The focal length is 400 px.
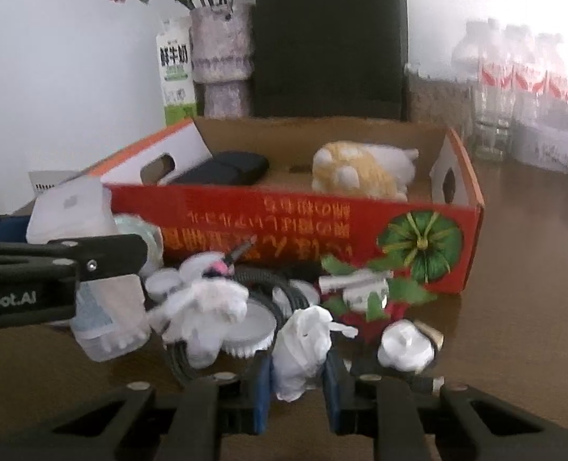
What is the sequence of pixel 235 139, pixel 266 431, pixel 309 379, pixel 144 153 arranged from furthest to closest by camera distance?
pixel 235 139 → pixel 144 153 → pixel 266 431 → pixel 309 379

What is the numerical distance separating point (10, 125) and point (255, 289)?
4.578 ft

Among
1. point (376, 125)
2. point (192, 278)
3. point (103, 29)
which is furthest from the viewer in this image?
point (103, 29)

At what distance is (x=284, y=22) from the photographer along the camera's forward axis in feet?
1.98

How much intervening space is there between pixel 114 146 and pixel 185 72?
399mm

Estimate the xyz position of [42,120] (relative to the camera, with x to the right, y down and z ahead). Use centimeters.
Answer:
(-78.2, -37.5, 107.9)

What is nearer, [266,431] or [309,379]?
[309,379]

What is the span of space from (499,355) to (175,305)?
19.7 centimetres

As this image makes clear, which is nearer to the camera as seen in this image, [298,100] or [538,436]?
[538,436]

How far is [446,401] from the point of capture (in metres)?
0.08

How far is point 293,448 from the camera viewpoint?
173 millimetres

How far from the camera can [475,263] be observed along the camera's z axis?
11.94 inches

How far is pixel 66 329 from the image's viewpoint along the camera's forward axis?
0.846 ft

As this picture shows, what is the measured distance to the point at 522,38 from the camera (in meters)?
0.53

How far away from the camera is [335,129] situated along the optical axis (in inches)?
18.04

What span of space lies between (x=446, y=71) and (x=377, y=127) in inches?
8.95

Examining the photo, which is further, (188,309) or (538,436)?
(188,309)

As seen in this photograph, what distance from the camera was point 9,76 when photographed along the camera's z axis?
1048mm

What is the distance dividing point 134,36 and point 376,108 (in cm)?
62.8

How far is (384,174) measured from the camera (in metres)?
0.35

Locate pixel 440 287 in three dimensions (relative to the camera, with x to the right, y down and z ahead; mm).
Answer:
(112, 39, 266)

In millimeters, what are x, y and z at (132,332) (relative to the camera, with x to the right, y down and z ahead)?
(-83, 54, 200)

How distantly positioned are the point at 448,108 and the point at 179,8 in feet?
2.00
